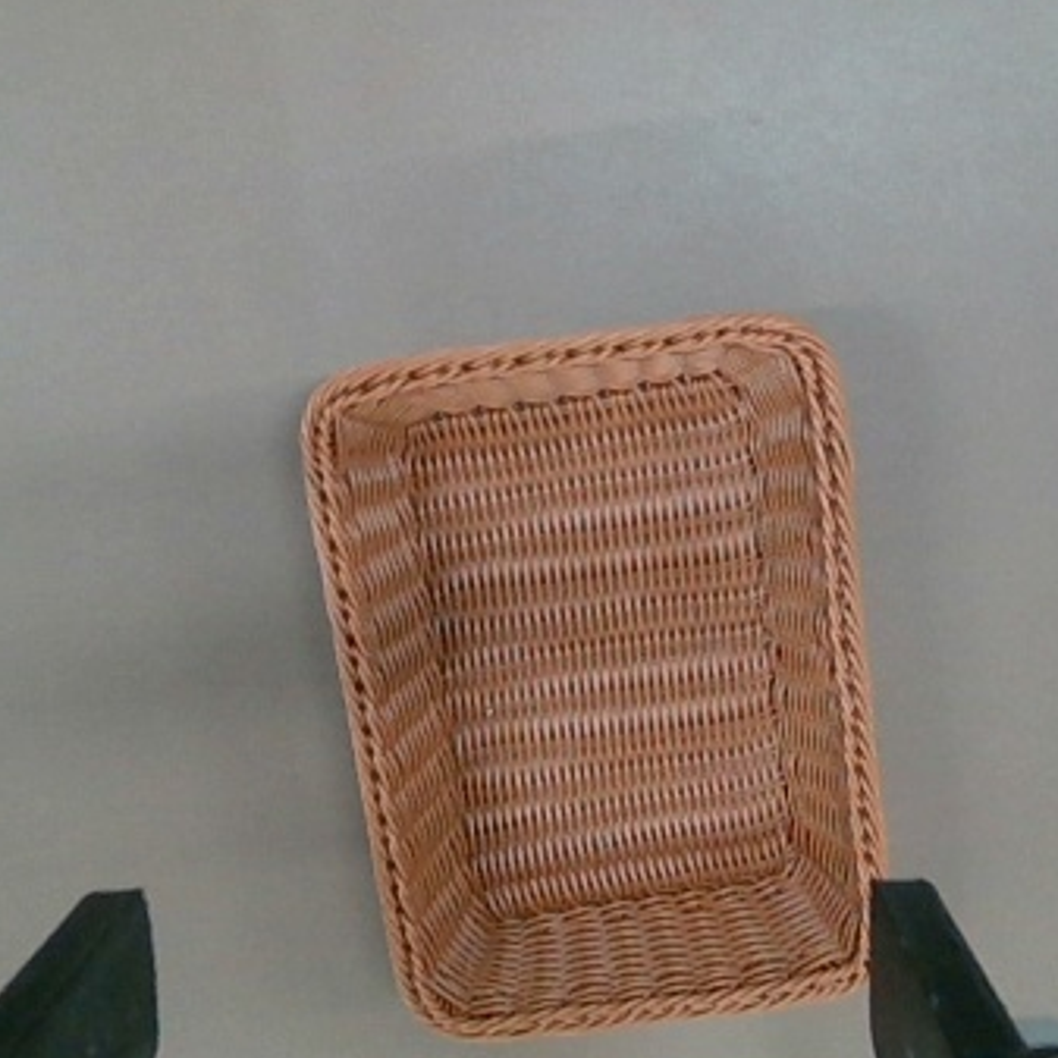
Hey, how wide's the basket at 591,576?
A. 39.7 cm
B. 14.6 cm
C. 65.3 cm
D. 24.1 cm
D. 24.1 cm
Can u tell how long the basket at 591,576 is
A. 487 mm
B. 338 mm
B. 338 mm
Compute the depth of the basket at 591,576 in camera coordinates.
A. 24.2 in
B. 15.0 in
A. 24.2 in
